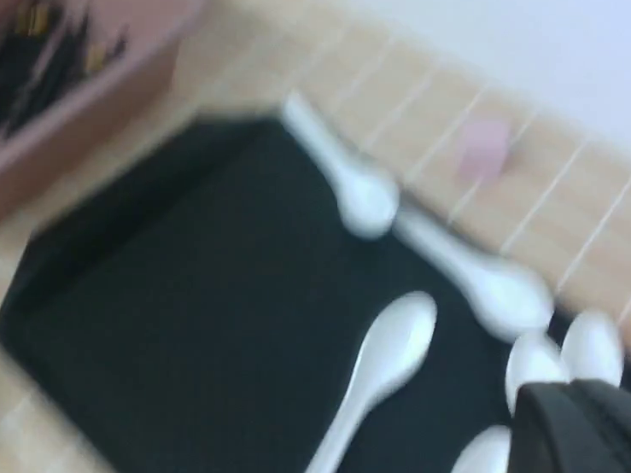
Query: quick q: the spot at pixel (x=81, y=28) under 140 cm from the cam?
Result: yes
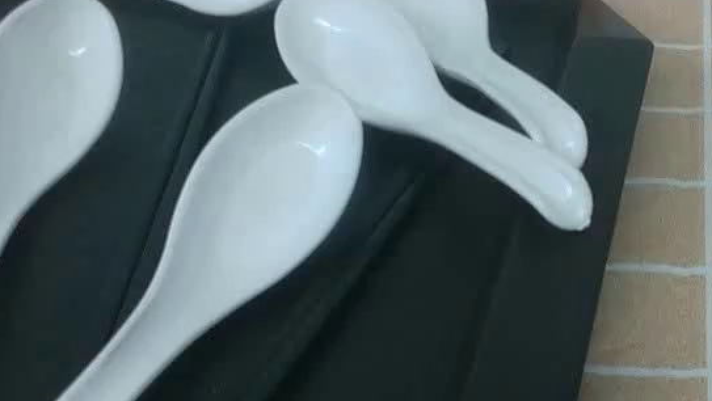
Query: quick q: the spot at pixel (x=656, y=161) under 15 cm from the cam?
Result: no
